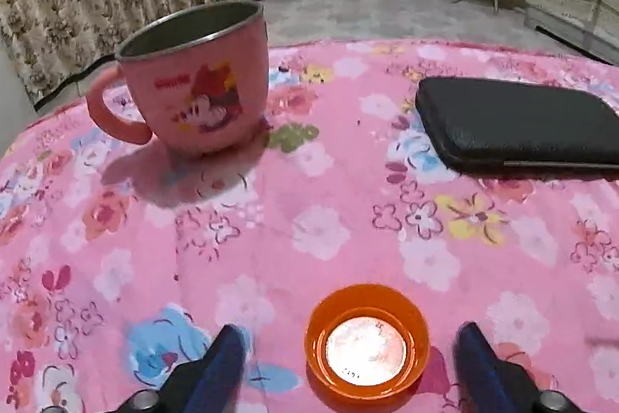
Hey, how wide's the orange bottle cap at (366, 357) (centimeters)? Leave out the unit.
4.1
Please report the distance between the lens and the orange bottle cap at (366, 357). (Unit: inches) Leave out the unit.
4.5
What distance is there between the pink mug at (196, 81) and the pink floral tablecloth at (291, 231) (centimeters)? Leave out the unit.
8.0
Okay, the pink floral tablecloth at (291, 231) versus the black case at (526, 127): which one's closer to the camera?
pink floral tablecloth
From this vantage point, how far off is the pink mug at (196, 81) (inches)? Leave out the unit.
5.3
